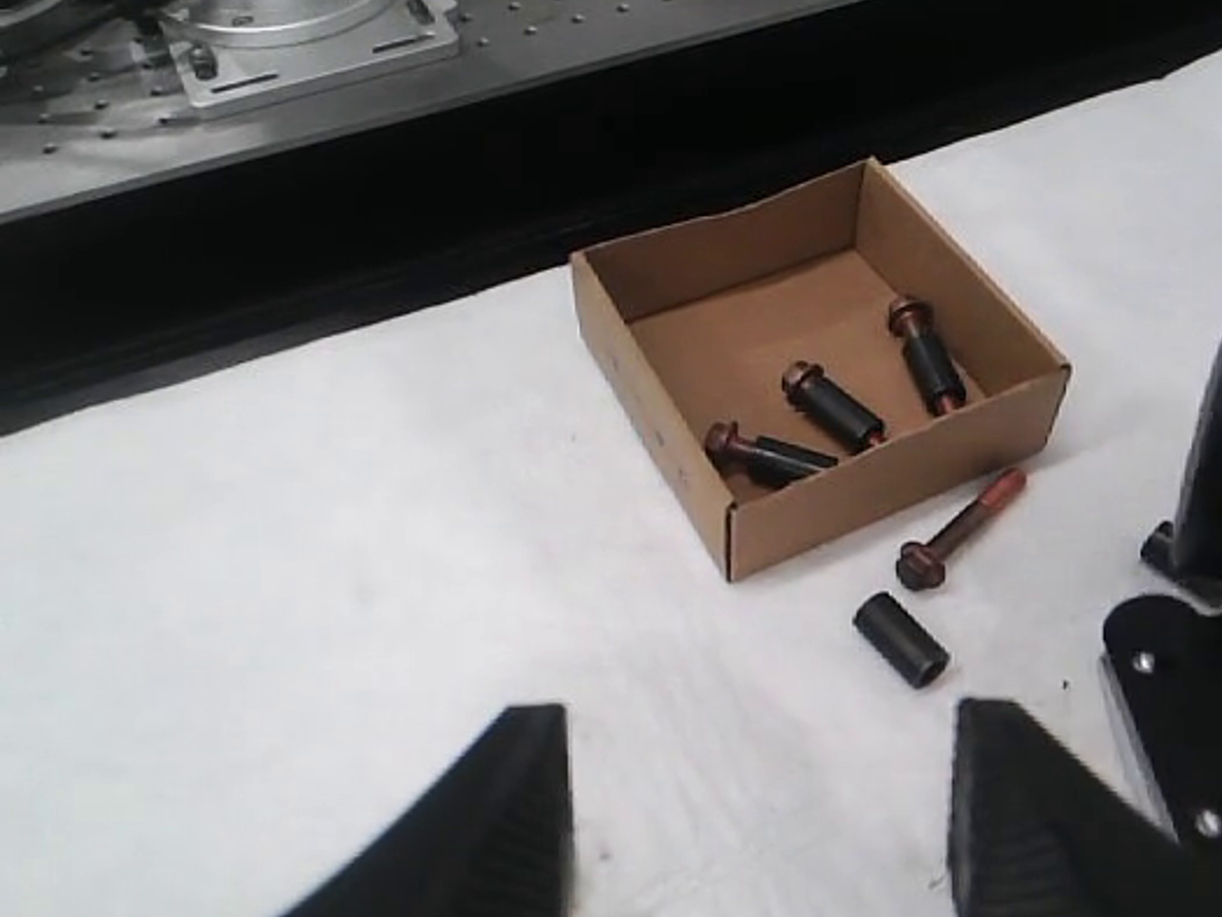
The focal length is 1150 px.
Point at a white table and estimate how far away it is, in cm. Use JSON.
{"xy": [352, 620], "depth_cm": 42.7}
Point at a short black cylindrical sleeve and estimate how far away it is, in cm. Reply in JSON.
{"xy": [901, 636], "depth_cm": 40.7}
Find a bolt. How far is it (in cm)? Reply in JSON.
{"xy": [960, 531], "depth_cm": 44.1}
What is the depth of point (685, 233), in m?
0.500
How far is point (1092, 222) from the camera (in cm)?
57.2
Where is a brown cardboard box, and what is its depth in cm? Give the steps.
Position in the image: (897, 464)
Endpoints: (633, 427), (989, 277)
Size in pixels = √((989 - 633)² + (427 - 277)²) = 386 px
Real size ≈ 15.8 cm
Distance = focal length × real size / size in pixels = 1150 × 15.8 / 386 = 47.1 cm
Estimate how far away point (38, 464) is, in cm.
47.1
